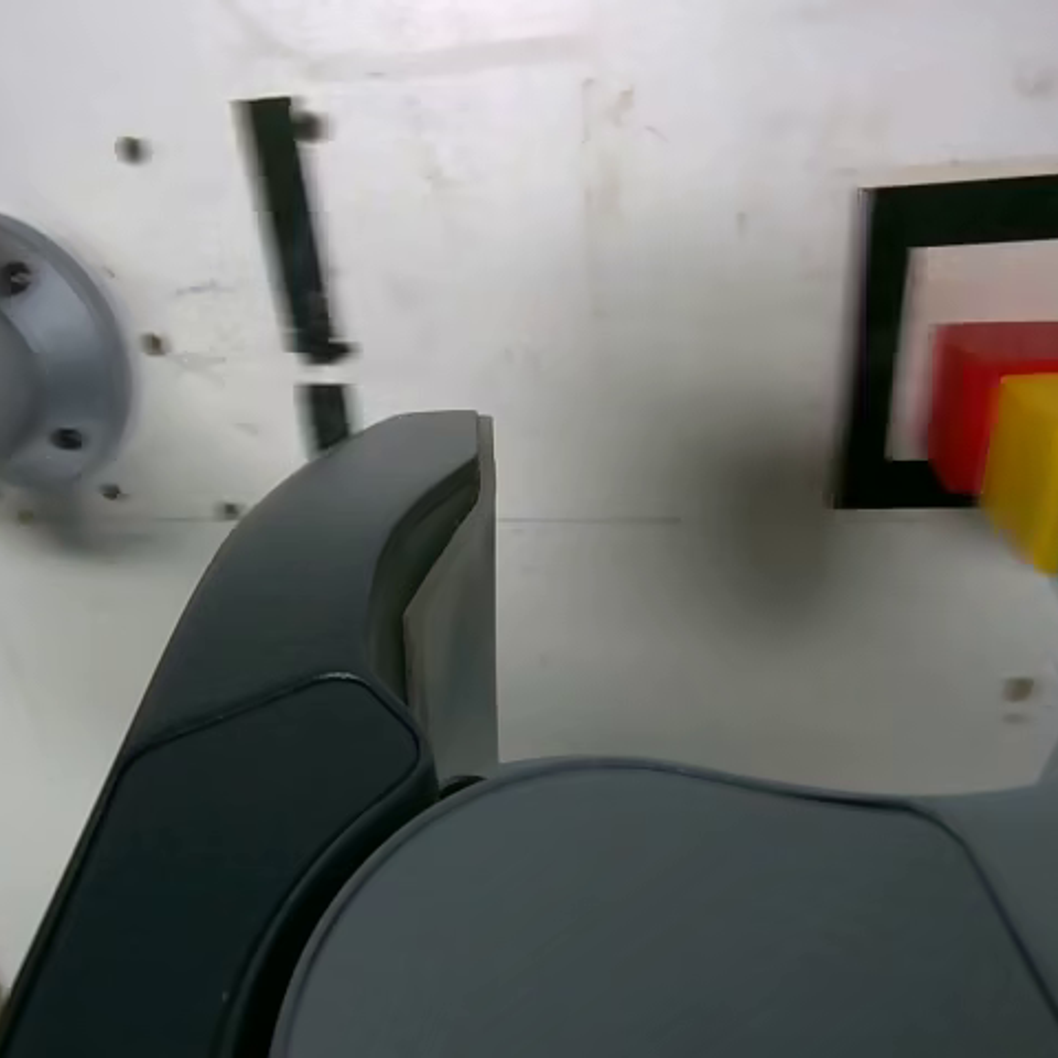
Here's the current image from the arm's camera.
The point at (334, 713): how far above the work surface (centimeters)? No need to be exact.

It's 23 centimeters up.

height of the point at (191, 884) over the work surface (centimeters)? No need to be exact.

It's 24 centimeters up.

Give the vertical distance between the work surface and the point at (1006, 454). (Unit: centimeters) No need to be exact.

It's 5 centimeters up.

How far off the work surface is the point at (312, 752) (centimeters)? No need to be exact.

Its height is 23 centimeters.

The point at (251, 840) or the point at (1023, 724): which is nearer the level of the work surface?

The point at (1023, 724) is lower.

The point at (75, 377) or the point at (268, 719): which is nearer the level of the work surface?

It's the point at (75, 377).

